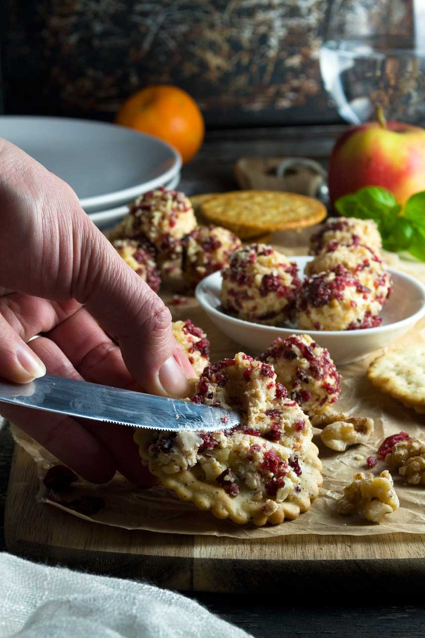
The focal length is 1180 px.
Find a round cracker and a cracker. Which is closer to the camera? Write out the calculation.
Round cracker: pixel (262, 211), depth ≈ 71.0 cm
Cracker: pixel (244, 499), depth ≈ 41.4 cm
Comparison: 41.4 < 71.0
Closer to the camera: cracker
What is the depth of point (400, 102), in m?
0.792
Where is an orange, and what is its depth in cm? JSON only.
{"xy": [165, 117], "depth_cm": 89.0}
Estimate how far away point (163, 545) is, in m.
0.410
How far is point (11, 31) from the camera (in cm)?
96.4
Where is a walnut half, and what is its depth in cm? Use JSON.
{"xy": [369, 496], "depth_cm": 41.5}
